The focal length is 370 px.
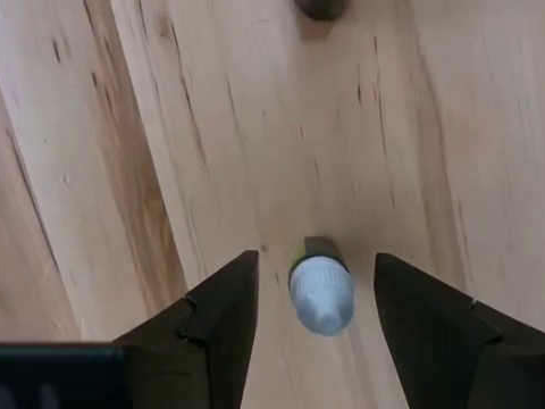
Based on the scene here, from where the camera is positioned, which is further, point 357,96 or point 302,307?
point 357,96

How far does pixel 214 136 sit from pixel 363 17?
0.206ft

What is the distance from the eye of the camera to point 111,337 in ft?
0.45

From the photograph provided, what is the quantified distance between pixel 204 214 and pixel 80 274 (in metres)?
0.05

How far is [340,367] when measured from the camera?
0.14m

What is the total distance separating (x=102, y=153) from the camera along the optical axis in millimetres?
129

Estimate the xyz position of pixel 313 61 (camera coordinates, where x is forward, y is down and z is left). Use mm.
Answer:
(121, -47, -14)

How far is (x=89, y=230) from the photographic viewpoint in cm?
13.3

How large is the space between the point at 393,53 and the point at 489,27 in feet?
0.11

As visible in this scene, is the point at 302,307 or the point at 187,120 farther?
the point at 187,120

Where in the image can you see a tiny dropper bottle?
[321,297]

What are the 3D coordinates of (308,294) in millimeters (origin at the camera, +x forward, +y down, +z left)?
(94, 23, -9)

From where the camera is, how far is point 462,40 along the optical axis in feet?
0.39

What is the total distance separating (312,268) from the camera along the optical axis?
0.10 meters

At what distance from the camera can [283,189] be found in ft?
0.42

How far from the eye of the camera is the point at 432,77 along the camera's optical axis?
12.0 cm

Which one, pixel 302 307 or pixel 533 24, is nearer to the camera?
pixel 302 307

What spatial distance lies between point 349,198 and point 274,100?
0.04 metres
